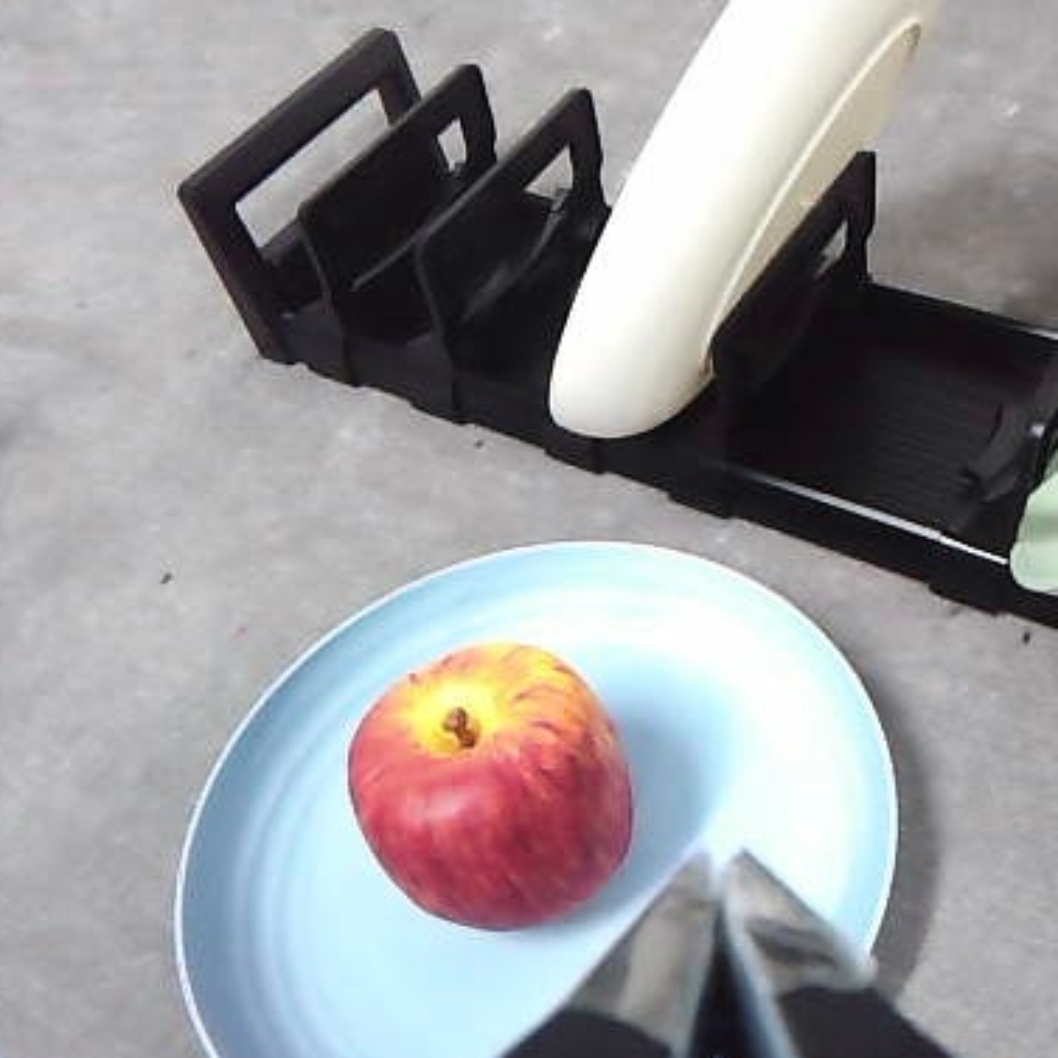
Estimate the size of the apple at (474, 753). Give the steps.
True size ≈ 7.1 cm
Edge pixels: (431, 666), (554, 912)
Size in pixels = sqrt((554 - 431)^2 + (912 - 666)^2) = 275 px
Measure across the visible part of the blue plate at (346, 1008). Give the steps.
True size ≈ 20.0 cm
Edge pixels: (177, 945), (853, 680)
Size in pixels = sqrt((853 - 177)^2 + (945 - 680)^2) = 726 px
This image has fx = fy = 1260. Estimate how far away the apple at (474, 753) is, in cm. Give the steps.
Depth = focal length * true size / size in pixels = 1260 * 7.1 / 275 = 32.5 cm
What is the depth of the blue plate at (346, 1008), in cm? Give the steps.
Depth = focal length * true size / size in pixels = 1260 * 20.0 / 726 = 34.7 cm
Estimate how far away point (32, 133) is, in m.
0.644
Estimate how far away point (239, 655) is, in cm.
42.8
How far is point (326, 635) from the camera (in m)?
0.398
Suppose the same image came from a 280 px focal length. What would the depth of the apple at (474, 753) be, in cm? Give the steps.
Depth = focal length * true size / size in pixels = 280 * 7.1 / 275 = 7.2 cm
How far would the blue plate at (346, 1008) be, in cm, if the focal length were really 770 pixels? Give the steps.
Depth = focal length * true size / size in pixels = 770 * 20.0 / 726 = 21.2 cm
